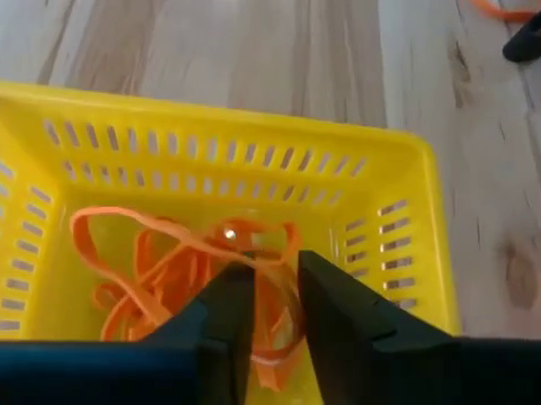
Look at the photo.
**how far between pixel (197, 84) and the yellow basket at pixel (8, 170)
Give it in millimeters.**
Pixel (197, 84) and the yellow basket at pixel (8, 170) are 100 millimeters apart.

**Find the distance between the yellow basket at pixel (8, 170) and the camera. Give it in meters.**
The camera is separated from the yellow basket at pixel (8, 170) by 0.118 meters.

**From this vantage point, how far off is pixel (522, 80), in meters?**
The distance between the lens and pixel (522, 80) is 0.236 meters.

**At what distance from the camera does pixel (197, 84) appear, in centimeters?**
The distance between the lens and pixel (197, 84) is 18.8 centimeters.

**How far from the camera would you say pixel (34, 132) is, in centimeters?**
From where the picture was taken, pixel (34, 132) is about 11.9 centimeters away.

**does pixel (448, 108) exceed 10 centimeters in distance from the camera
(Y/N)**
Y

